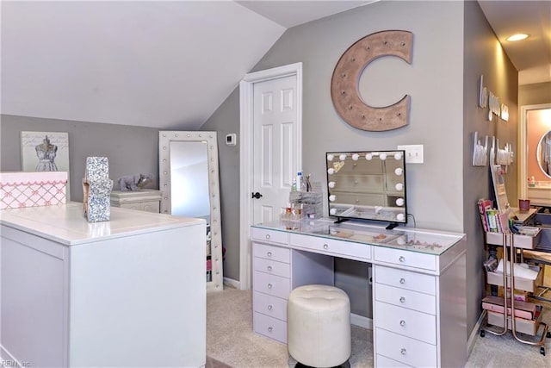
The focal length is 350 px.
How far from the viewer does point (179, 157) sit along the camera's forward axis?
12.0 ft

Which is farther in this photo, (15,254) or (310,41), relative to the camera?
(310,41)

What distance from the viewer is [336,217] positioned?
2789mm

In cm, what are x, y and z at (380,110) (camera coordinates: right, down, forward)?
(76, -53, 256)

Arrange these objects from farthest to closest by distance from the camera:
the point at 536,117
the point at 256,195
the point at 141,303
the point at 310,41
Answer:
the point at 536,117
the point at 256,195
the point at 310,41
the point at 141,303

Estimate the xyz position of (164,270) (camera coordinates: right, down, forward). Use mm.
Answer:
(-547, 422, 1733)

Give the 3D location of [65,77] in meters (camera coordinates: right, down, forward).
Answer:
(-1.55, -0.79, 2.61)

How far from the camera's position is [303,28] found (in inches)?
120

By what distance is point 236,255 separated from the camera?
372cm

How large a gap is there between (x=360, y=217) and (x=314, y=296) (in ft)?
2.38

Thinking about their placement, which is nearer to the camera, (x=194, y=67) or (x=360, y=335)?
(x=360, y=335)

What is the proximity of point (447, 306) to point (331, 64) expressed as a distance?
1.95 metres

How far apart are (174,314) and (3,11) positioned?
1.97 meters

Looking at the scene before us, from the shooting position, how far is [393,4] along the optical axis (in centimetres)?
251

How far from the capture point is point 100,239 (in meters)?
1.48

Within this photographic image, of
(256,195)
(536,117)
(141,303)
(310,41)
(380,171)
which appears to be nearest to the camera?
(141,303)

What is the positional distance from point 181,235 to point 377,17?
2081mm

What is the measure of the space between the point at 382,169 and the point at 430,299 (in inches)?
36.6

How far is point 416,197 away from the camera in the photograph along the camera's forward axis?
2.46 metres

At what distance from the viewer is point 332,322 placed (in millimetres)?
2057

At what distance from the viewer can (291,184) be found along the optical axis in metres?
3.25

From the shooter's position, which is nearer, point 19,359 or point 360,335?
point 19,359

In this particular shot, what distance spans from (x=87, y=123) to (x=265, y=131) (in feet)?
5.26
